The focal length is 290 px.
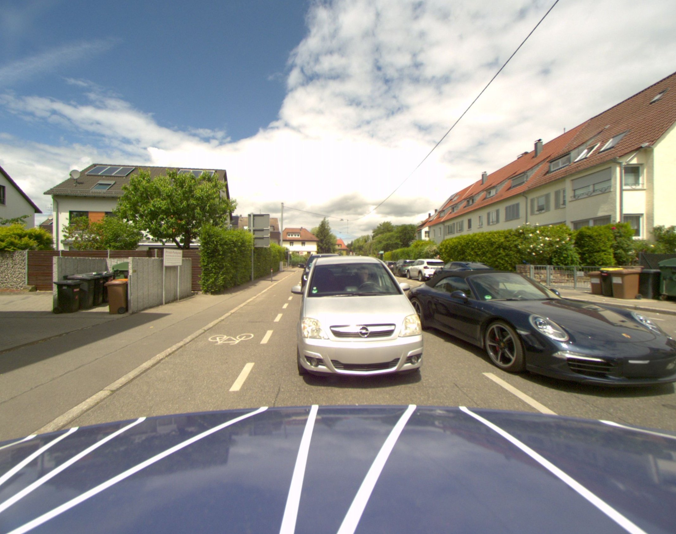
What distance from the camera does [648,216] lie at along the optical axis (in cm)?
1810

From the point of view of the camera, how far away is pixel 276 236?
55.7m

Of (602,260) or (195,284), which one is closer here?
(195,284)

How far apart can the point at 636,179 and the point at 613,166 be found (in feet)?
4.69

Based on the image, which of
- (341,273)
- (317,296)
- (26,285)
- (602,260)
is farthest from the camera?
(602,260)

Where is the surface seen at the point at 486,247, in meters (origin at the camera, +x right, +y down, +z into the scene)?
(9.73, -1.29, 20.01)

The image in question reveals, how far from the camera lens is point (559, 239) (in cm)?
1688

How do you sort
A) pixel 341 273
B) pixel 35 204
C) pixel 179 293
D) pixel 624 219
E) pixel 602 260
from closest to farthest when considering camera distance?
1. pixel 341 273
2. pixel 179 293
3. pixel 602 260
4. pixel 624 219
5. pixel 35 204

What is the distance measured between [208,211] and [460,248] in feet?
61.1

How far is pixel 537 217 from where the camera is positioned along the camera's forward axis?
2697cm

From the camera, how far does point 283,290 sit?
15.6m

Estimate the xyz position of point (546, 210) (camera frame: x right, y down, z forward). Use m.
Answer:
(17.41, -4.81, 25.79)

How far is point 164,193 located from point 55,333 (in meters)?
7.02

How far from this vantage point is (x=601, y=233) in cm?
1680

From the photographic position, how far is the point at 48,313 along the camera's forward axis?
26.9ft

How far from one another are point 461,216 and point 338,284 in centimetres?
4005

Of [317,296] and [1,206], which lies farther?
[1,206]

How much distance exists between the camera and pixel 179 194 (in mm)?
12391

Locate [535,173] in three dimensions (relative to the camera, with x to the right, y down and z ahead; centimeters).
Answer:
(1873, -894, 2911)

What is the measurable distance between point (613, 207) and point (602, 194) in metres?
1.22

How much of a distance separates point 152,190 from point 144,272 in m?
5.61

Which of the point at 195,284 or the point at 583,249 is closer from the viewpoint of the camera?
the point at 195,284

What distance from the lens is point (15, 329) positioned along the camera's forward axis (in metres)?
6.35
